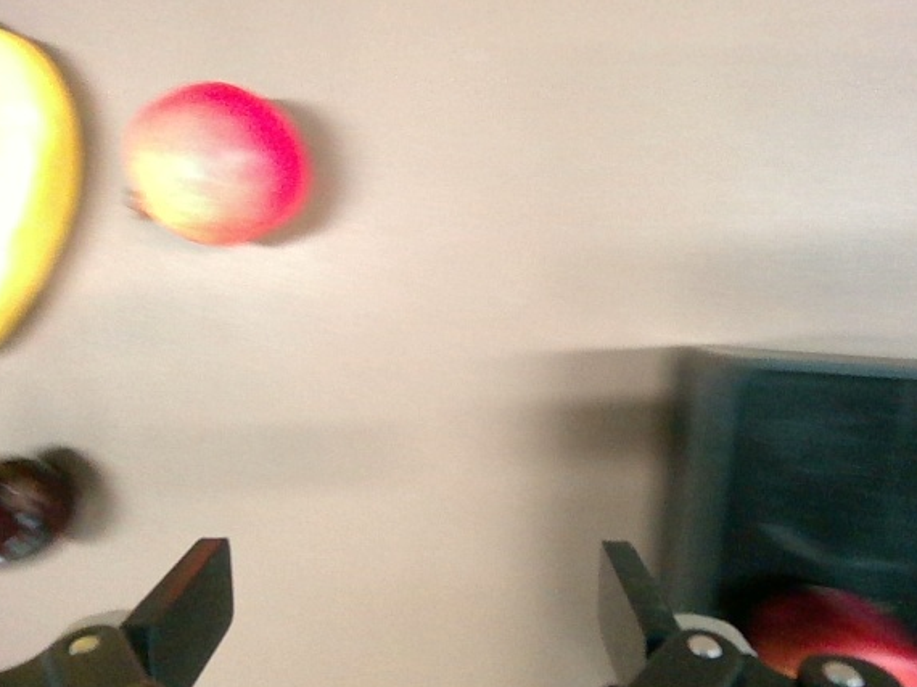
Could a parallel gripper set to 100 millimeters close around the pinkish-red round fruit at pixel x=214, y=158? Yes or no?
Yes
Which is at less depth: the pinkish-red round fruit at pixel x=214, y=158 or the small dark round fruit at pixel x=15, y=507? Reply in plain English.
The pinkish-red round fruit is the nearer one.
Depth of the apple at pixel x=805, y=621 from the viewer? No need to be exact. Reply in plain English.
Looks like 294 millimeters.
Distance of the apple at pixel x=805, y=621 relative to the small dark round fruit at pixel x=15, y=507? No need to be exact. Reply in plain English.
Just about 403 millimeters.
